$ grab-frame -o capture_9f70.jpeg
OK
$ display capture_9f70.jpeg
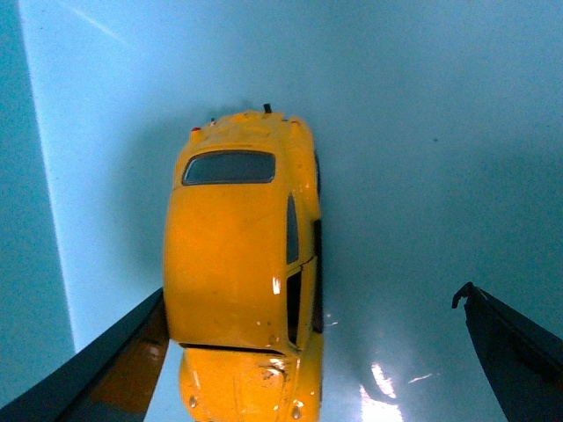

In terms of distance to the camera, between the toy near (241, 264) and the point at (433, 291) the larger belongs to the point at (433, 291).
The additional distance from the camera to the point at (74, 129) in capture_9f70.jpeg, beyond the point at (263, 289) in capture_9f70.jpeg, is 67 mm.
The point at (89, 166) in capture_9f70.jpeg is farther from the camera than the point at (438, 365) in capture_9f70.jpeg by 33 mm.
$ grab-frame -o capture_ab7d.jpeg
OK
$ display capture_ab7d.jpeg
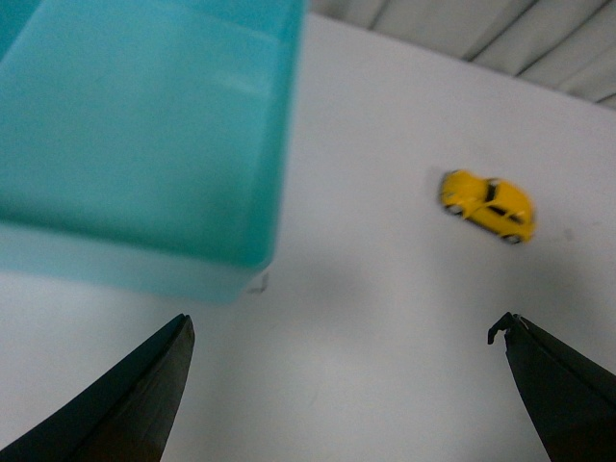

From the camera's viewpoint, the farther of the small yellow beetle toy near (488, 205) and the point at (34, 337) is the small yellow beetle toy near (488, 205).
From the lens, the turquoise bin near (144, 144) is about 329 mm away.
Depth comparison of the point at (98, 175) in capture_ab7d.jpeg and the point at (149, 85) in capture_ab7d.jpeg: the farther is the point at (149, 85) in capture_ab7d.jpeg.
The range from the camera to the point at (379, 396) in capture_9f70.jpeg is 121 mm.
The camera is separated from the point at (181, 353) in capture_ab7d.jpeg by 92 mm.
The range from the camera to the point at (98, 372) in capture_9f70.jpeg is 67 mm.
